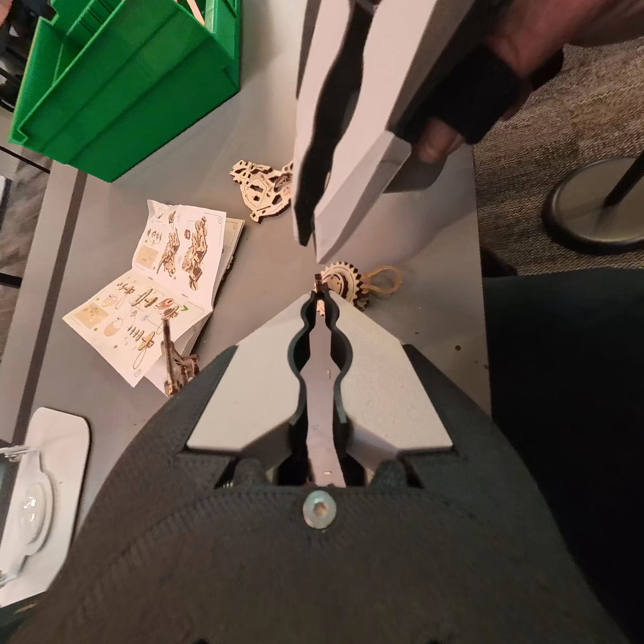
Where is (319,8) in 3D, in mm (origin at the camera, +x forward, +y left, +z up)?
(112, 1, 130)

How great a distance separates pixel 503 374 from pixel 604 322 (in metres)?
0.073

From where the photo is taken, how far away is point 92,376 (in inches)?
12.99

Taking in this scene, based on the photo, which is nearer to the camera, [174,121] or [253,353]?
[253,353]

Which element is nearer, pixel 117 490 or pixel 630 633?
pixel 117 490

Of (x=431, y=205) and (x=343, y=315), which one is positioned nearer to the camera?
(x=343, y=315)

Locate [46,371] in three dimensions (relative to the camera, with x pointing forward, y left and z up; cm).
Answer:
(39.3, 40.0, -7.2)

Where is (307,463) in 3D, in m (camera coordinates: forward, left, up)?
(0.179, 0.010, -0.094)

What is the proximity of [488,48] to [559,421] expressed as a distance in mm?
158

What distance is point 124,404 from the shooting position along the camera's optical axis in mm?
289

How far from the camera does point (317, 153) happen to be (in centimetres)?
12.6

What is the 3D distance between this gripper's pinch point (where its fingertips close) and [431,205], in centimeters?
9.4

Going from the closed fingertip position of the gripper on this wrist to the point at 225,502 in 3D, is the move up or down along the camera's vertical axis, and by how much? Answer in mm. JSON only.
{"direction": "down", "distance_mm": 49}

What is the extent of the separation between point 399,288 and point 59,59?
0.584 m

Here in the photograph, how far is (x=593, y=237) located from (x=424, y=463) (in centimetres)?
86.8

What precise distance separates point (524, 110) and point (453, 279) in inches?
39.70

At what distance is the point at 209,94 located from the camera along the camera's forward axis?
294 mm

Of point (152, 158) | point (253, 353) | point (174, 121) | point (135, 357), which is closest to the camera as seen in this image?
point (253, 353)

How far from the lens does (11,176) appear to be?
3409 mm

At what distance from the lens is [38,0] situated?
1.394 metres

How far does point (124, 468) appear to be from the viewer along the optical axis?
59 mm

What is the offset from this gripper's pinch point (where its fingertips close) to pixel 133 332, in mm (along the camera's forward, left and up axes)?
(104, 178, -25)

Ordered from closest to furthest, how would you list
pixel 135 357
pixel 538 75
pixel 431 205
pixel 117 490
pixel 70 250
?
pixel 117 490 → pixel 538 75 → pixel 431 205 → pixel 135 357 → pixel 70 250

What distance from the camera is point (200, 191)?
29.7 centimetres

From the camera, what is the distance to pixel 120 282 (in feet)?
1.033

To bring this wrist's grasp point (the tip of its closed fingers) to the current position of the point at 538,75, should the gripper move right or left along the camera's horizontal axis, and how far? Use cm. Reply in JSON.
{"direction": "right", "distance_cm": 9.9}

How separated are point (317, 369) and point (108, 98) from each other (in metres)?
0.363
